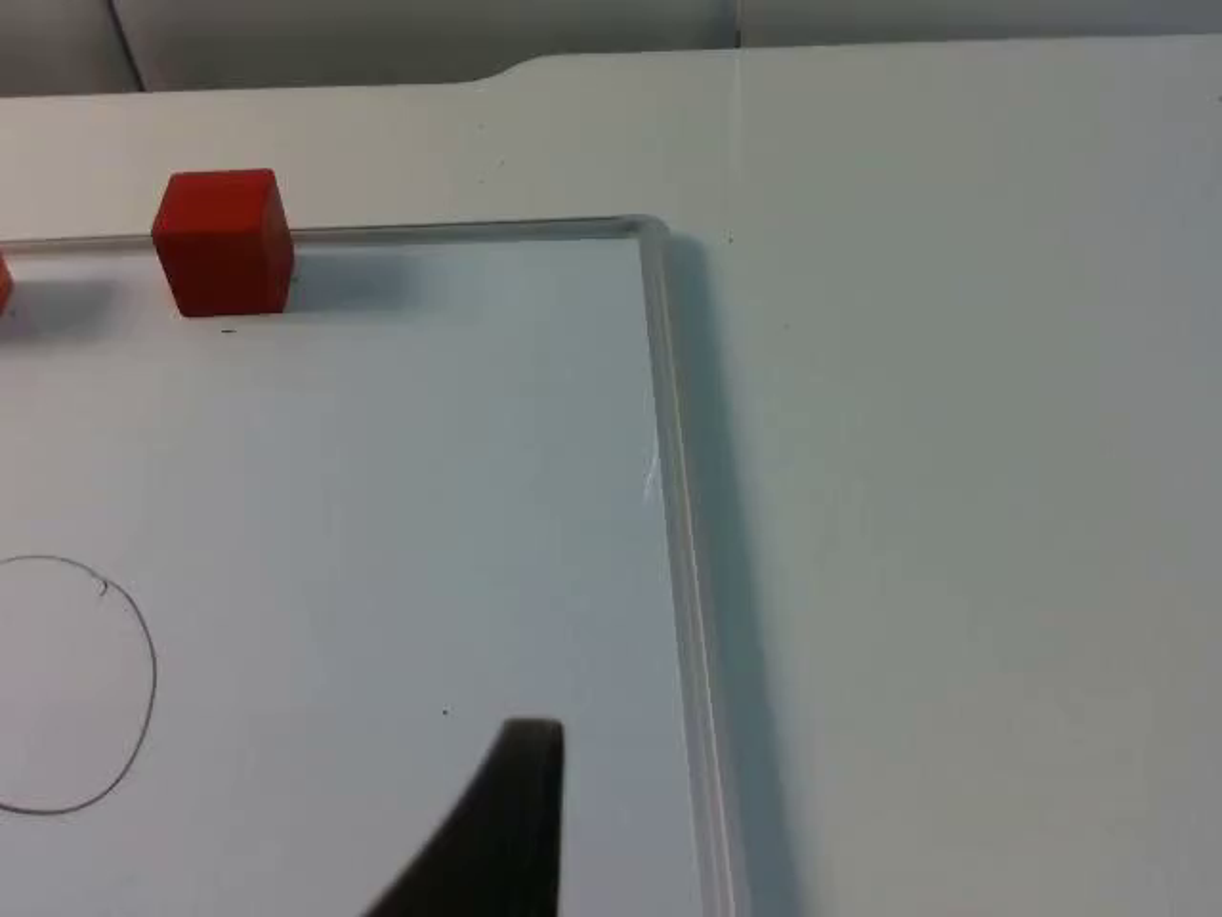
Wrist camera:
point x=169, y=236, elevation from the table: 0.06 metres.
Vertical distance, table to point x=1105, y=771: 0.00 metres.
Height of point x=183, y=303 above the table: 0.02 metres.
